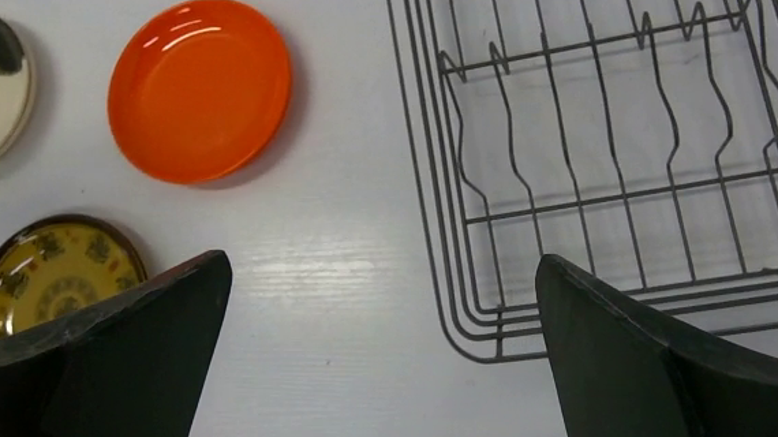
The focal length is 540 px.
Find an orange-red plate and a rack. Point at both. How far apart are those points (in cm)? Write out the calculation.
Orange-red plate: pixel (202, 78), depth ≈ 42.6 cm
Rack: pixel (609, 108), depth ≈ 37.7 cm
Offset in the image plane ≈ 30.7 cm
Depth offset = 42.6 − 37.7 = 4.9 cm
Straight-line distance = √(offset in the image plane² + depth offset²) = √(30.7² + 4.9²) = 31.1 cm
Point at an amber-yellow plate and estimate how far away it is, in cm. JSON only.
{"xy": [66, 262], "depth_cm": 41.2}
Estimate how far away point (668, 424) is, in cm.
7.5
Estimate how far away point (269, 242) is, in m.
0.398
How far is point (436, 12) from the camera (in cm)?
40.9
